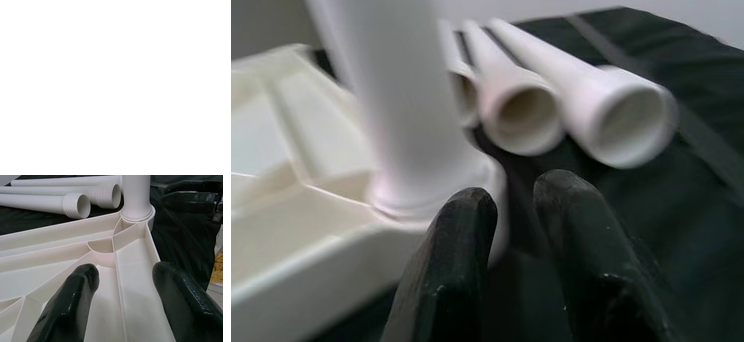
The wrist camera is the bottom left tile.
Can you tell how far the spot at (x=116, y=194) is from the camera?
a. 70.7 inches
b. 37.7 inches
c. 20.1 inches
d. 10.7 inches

d. 10.7 inches

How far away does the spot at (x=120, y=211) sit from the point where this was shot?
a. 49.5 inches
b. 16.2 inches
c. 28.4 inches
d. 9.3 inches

d. 9.3 inches

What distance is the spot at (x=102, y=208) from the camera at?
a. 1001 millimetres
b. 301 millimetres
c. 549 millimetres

b. 301 millimetres

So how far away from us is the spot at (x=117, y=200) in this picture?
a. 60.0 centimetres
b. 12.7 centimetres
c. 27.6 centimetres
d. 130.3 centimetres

c. 27.6 centimetres

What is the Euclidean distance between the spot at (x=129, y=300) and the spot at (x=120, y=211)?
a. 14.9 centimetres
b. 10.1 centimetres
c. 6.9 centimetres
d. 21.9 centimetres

a. 14.9 centimetres

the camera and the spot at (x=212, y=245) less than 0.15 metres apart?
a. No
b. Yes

a. No

